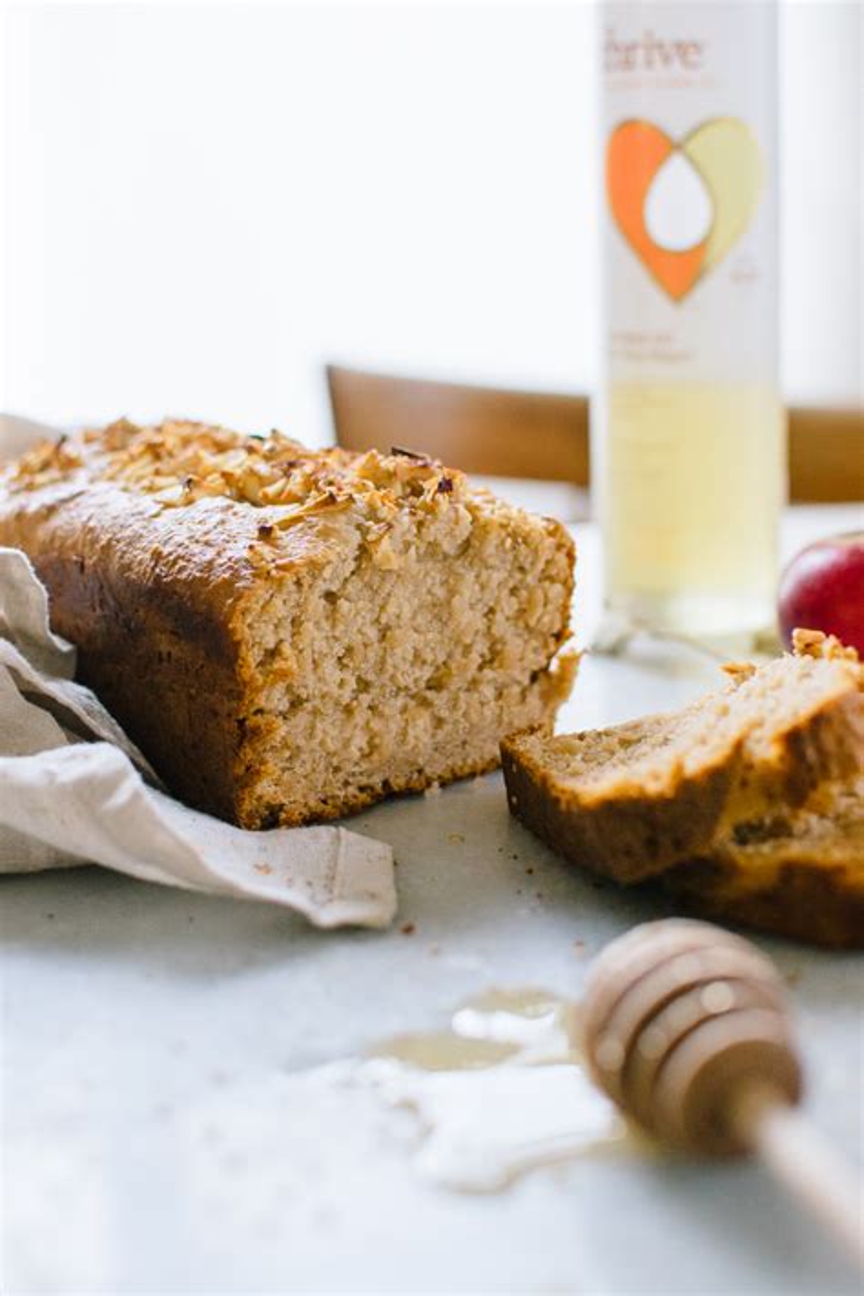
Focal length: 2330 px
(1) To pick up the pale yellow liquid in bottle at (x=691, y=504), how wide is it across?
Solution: 60 mm
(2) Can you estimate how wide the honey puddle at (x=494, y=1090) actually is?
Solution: 52 mm
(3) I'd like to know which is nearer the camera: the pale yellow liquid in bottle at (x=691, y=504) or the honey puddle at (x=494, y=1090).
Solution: the honey puddle
